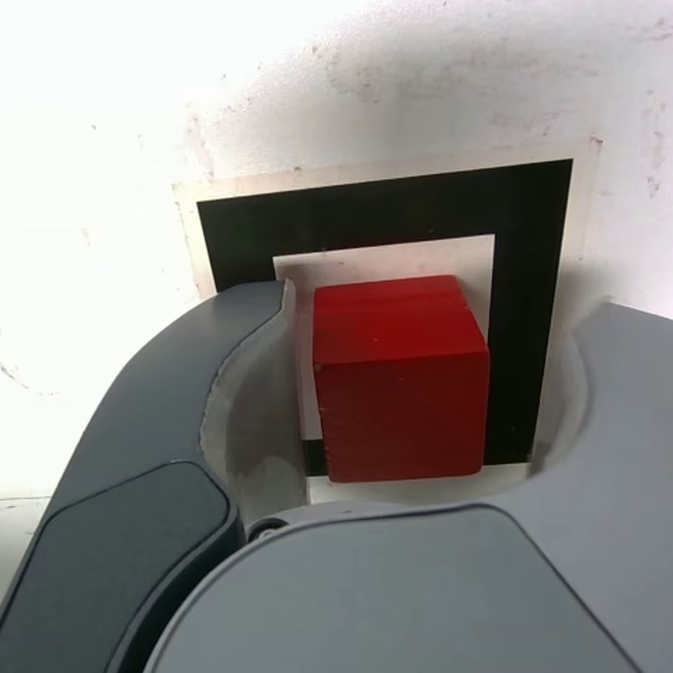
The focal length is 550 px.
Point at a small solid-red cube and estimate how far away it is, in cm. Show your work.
Position in the image: (400, 356)
Edge pixels: (316, 386), (488, 372)
Size in the image = sqrt((488 - 316)^2 + (386 - 372)^2) = 173 px
True size: about 4.0 cm
Depth = focal length * true size / size in the image = 550 * 4.0 / 173 = 12.7 cm
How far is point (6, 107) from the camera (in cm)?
13.6
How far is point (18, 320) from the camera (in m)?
0.171
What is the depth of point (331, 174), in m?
0.142
